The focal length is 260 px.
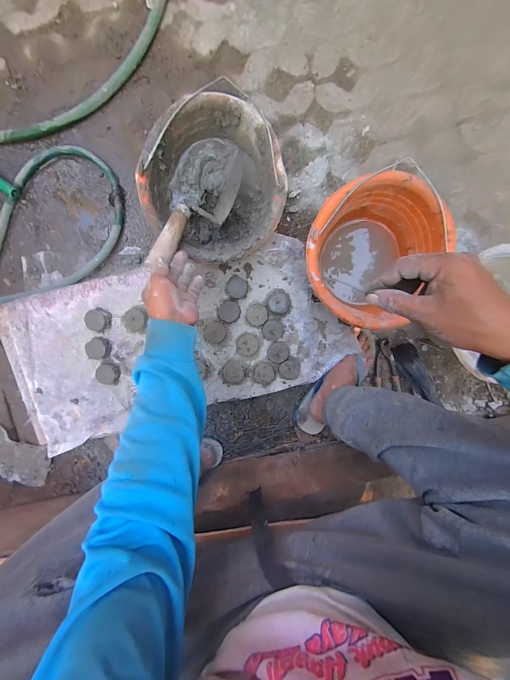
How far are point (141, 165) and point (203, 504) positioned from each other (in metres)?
0.649

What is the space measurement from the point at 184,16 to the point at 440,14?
53.0 centimetres

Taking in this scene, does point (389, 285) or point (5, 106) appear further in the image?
point (5, 106)

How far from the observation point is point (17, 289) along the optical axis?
2.030 feet

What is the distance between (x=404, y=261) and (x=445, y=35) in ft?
2.257

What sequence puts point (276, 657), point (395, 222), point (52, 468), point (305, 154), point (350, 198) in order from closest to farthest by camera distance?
point (276, 657) < point (350, 198) < point (395, 222) < point (305, 154) < point (52, 468)

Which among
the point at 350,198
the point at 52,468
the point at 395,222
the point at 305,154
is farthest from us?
the point at 52,468

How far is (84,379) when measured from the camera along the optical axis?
1.861 feet

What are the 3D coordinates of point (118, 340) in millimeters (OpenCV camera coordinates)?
(-289, 2, 558)

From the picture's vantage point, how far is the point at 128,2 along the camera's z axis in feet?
1.739

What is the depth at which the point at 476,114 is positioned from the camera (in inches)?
22.17

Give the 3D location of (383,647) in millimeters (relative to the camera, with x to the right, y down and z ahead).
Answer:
(120, 287, 246)

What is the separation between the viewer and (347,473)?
555mm

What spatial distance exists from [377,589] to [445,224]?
0.530 meters

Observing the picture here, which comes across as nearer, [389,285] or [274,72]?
[389,285]

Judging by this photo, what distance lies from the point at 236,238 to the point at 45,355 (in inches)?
18.49

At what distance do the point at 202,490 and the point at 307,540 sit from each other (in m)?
0.304

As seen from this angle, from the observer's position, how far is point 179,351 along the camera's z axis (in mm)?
331

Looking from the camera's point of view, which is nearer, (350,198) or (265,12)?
(350,198)

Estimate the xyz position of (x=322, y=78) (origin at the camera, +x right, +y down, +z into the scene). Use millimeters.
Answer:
(143, -555, 558)

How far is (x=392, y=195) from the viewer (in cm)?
47.7

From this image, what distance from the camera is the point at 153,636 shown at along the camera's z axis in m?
0.221

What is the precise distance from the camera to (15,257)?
600 mm
